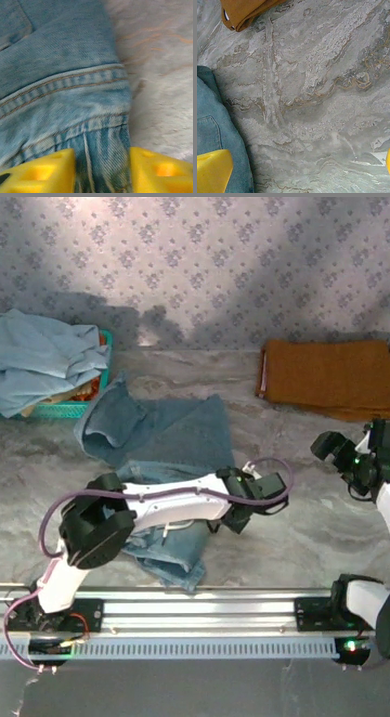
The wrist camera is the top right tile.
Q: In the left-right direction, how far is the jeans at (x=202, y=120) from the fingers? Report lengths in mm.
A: 235 millimetres left
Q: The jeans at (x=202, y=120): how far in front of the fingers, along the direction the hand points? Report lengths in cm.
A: 22.3 centimetres
